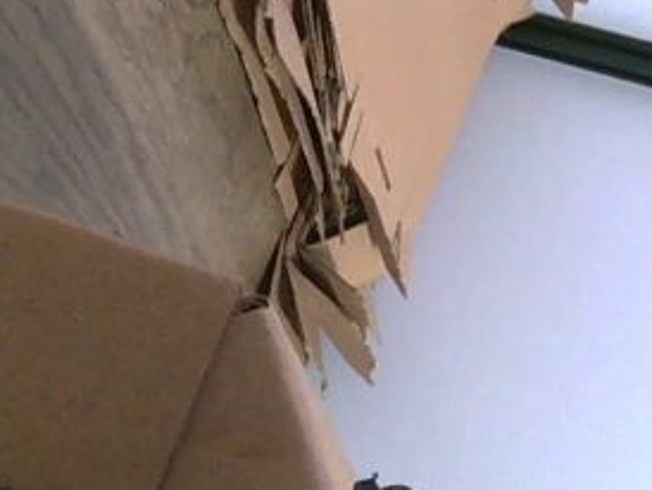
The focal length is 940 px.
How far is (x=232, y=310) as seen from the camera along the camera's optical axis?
0.333 ft

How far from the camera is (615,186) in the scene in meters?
0.861

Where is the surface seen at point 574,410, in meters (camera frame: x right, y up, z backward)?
(0.197, -0.132, -0.797)

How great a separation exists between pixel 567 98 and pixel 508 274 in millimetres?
181

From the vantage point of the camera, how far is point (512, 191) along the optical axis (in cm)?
86.6

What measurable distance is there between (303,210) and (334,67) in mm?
145

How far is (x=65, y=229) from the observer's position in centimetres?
10.5

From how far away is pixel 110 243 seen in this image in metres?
0.104

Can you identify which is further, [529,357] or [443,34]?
[529,357]

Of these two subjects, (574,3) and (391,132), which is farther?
(574,3)

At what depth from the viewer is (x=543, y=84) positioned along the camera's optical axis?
2.953 feet

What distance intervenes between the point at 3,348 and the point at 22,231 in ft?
0.047

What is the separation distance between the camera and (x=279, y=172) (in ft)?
1.745

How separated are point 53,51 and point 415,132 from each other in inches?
14.53

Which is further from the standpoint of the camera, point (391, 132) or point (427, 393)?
point (427, 393)

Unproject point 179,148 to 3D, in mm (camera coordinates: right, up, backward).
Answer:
(-63, 41, -395)

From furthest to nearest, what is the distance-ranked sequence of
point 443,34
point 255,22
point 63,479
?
1. point 443,34
2. point 255,22
3. point 63,479

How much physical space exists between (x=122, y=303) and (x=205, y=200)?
0.347m

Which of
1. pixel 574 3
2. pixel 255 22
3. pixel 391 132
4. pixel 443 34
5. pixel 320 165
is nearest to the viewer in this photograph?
pixel 255 22

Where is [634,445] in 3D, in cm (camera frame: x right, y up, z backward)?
(23.8, -15.7, -78.5)

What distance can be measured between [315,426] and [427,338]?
73.3cm

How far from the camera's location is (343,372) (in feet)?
2.683

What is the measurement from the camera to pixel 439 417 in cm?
80.1
